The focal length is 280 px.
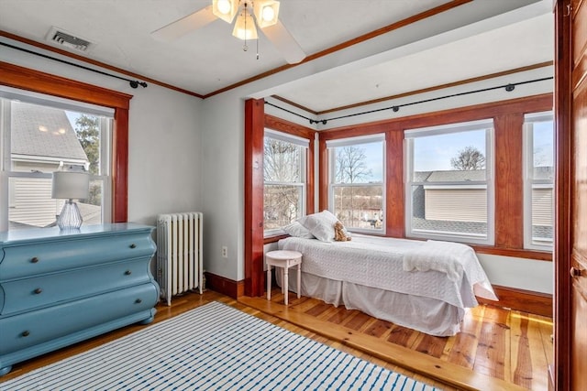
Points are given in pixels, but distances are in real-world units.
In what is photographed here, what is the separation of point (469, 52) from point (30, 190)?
4.08 metres

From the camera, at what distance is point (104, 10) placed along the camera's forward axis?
1.91 meters

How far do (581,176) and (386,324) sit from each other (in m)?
2.01

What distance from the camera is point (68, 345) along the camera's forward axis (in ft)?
7.00

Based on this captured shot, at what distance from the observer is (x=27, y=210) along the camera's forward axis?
7.92 ft

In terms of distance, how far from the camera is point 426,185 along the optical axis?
143 inches

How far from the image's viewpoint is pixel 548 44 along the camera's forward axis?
239 centimetres

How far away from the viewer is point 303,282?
338 centimetres

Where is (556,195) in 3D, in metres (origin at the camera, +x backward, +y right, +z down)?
(-1.35, 1.27, 0.00)

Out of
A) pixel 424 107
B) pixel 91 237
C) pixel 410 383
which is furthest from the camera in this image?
pixel 424 107

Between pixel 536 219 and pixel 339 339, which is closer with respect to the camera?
pixel 339 339

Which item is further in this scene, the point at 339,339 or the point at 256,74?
the point at 256,74

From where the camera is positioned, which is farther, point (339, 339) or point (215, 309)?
point (215, 309)

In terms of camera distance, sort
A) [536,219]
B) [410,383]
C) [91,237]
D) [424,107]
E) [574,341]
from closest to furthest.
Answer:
[574,341], [410,383], [91,237], [536,219], [424,107]

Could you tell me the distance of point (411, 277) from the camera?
2588 millimetres

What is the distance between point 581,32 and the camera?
1139 mm

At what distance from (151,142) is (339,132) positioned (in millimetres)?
2656

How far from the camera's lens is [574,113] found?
47.2 inches

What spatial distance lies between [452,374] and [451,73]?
9.25ft

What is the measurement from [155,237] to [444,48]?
3.45 meters

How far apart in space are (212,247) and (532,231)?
11.6ft

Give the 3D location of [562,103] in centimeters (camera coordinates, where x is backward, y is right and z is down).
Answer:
(-132, 127, -43)

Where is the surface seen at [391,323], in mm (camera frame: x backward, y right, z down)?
(-2637, 920, 1210)
